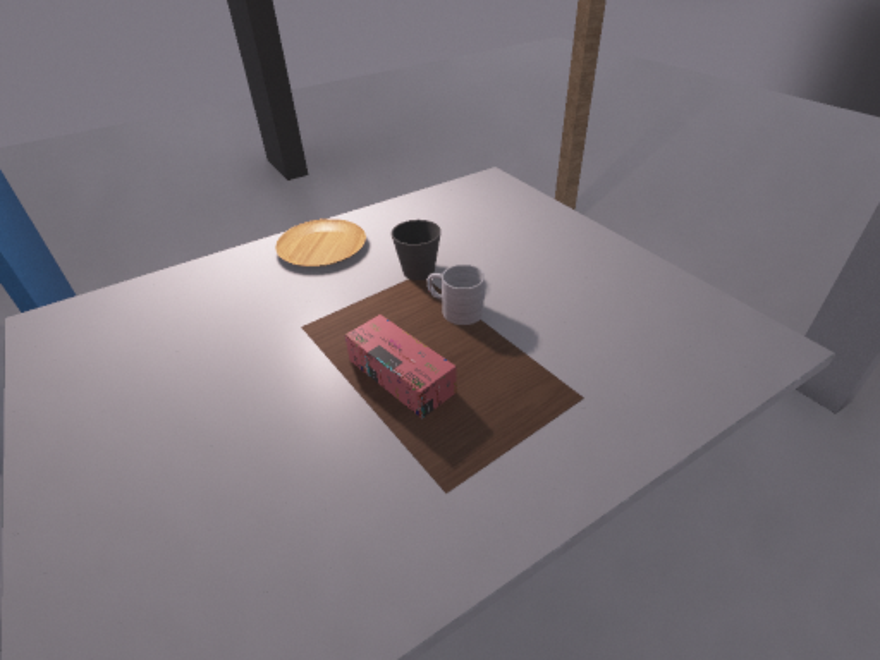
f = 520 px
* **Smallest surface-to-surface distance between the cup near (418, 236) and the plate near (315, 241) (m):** 0.106
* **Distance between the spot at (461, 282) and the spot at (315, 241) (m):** 0.405
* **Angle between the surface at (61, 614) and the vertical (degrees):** 90
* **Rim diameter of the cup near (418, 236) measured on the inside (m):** 0.092
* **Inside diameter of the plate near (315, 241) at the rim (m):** 0.197
